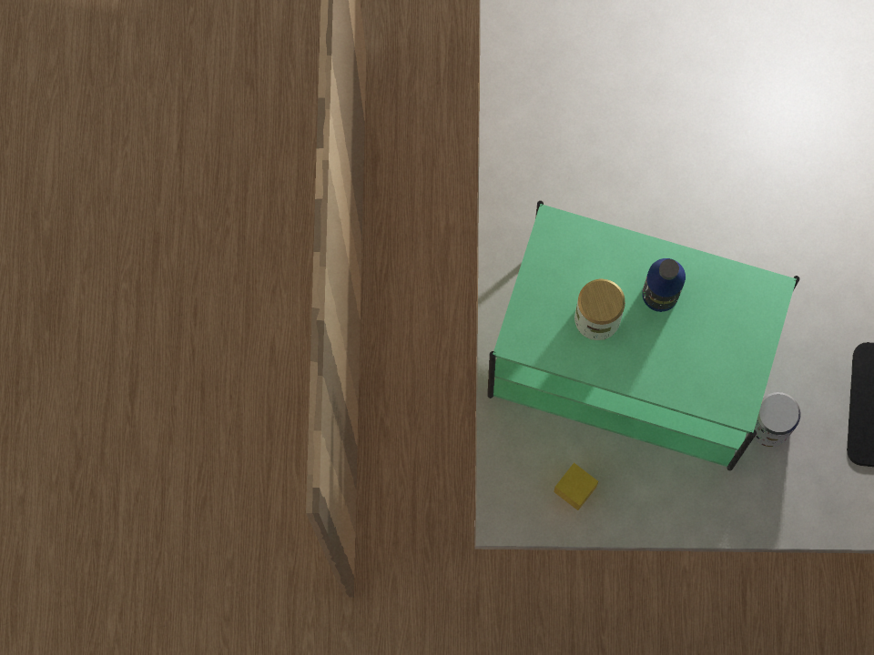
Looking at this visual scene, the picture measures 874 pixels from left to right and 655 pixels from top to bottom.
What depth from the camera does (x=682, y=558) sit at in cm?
418.3

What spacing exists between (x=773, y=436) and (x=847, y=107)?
65.4cm

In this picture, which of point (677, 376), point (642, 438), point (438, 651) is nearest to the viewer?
point (677, 376)

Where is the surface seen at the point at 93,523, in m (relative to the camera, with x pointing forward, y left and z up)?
(4.216, 0.700, -0.400)

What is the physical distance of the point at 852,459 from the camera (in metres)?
3.573

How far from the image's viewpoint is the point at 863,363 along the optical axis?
3.615 meters

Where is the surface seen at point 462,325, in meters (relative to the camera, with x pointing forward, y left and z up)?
(4.311, -0.054, 0.005)

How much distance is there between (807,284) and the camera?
3.663 metres

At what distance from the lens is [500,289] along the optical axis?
12.032 feet

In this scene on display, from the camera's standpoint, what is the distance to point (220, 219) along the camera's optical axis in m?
4.376

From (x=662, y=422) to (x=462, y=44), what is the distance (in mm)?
1322

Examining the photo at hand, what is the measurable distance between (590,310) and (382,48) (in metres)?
1.410

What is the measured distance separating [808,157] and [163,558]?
4.996ft

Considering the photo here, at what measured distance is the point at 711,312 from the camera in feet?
10.966

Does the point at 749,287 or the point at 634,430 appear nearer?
the point at 749,287

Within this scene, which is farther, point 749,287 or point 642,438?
point 642,438

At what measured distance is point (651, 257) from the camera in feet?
11.046
